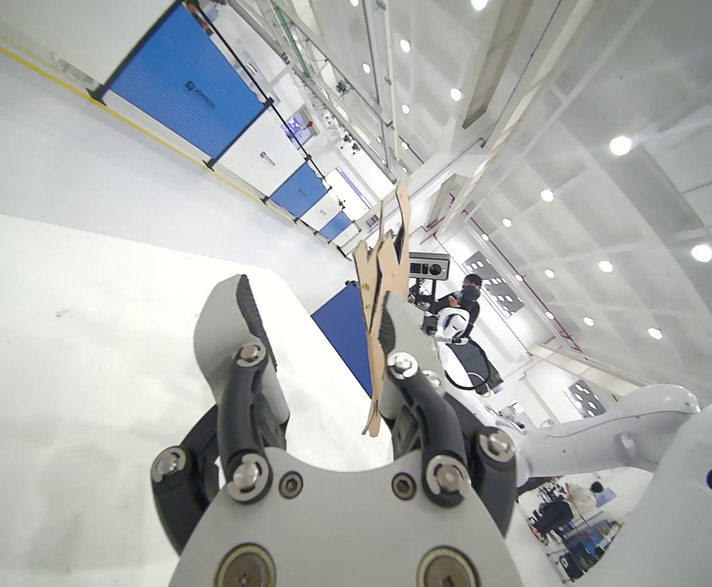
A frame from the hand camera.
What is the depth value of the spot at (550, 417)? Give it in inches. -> roughly 250.4in
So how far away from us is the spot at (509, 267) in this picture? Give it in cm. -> roughly 724.3cm
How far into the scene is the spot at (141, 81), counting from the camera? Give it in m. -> roughly 2.199m
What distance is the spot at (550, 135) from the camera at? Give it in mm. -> roughly 3679mm
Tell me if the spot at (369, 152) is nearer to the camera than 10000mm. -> yes
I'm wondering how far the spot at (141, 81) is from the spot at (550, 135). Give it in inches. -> roughly 199.8in
